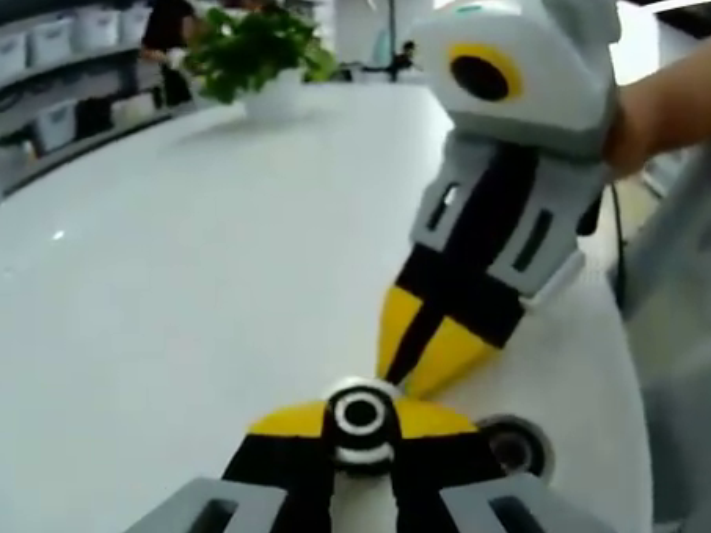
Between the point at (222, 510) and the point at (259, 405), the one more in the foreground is the point at (222, 510).
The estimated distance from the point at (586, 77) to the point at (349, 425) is 15.2cm.
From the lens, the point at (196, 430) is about 13.1cm away.
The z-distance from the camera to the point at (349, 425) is 11.9cm.
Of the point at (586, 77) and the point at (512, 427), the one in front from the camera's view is the point at (586, 77).
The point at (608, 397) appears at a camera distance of 13.2cm.
